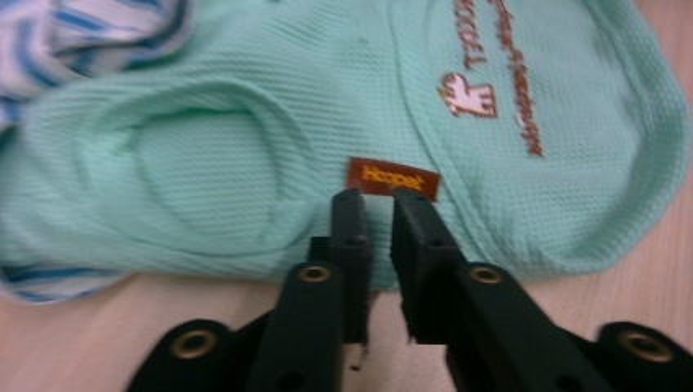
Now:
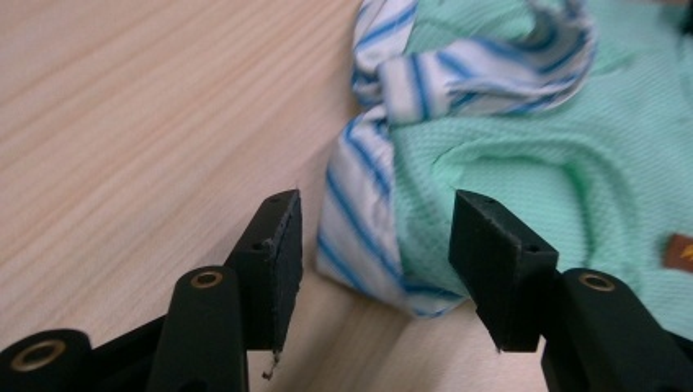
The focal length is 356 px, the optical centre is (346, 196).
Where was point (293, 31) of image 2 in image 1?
out of view
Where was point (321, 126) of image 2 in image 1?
out of view
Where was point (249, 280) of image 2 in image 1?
on the gripper
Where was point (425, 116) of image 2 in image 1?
[49, 84]
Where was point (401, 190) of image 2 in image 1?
[36, 171]
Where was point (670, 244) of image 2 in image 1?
[350, 168]
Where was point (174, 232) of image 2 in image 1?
out of view
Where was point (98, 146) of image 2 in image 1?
out of view
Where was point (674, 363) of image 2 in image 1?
on the gripper
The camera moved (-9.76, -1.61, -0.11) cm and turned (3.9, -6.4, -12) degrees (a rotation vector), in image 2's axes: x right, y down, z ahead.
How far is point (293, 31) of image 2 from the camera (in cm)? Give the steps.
Match in image 1: out of view, so can't triangulate
Depth: about 15.8 cm
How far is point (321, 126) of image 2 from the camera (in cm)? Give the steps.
Match in image 1: out of view, so can't triangulate
Depth: about 13.9 cm
